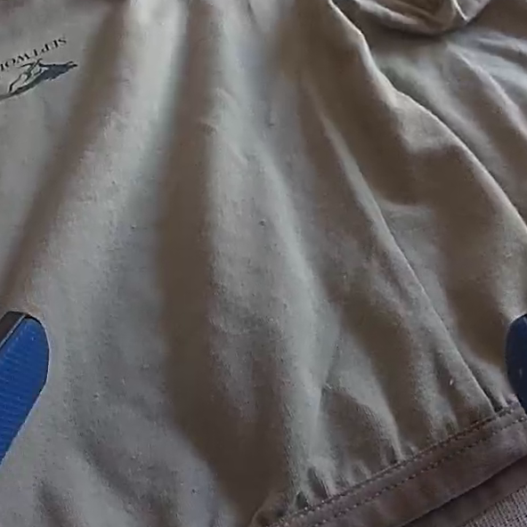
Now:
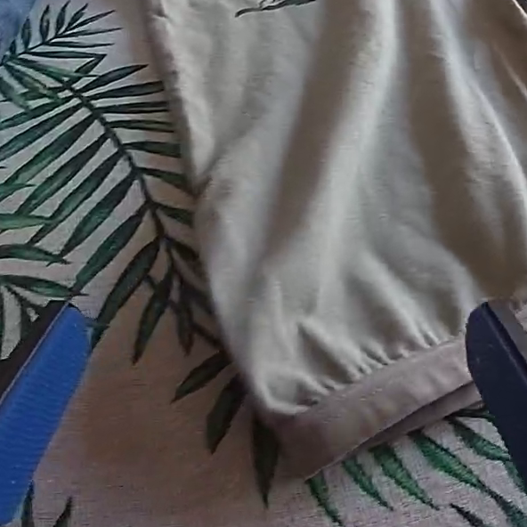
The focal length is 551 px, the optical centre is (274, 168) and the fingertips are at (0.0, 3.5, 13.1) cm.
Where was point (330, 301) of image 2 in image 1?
[14, 522]
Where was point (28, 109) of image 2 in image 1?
out of view
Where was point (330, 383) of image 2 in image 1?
out of view
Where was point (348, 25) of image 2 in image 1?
[94, 102]
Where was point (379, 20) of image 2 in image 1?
[136, 85]
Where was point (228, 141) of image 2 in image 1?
out of view
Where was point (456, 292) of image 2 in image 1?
[177, 505]
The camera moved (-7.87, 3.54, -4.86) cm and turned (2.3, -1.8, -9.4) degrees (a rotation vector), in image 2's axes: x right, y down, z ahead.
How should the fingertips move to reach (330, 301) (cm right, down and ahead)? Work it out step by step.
Same point in image 1: (14, 522)
Lens distortion: too large to triangulate
Depth ≈ 13.7 cm
Right of the camera = (x - centre x) * depth / focal length = (330 - 274) * 13.7 / 551 = 1.4 cm
Down from the camera = (y - centre y) * depth / focal length = (301 - 168) * 13.7 / 551 = 3.3 cm
From the fingertips = (right, down, depth) - fingertips = (1.4, 3.3, 13.7) - (0.0, 3.5, 13.1) = (1.4, -0.2, 0.6) cm
Between the fingers? maybe
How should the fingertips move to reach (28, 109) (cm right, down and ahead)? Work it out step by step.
Same point in image 1: out of view, so can't triangulate
Depth ≈ 18.5 cm
Right of the camera ≈ -8.9 cm
Down from the camera ≈ -2.1 cm
From the fingertips = (right, down, depth) - fingertips = (-8.9, -2.1, 18.5) - (0.0, 3.5, 13.1) = (-8.9, -5.6, 5.4) cm
Between the fingers? no
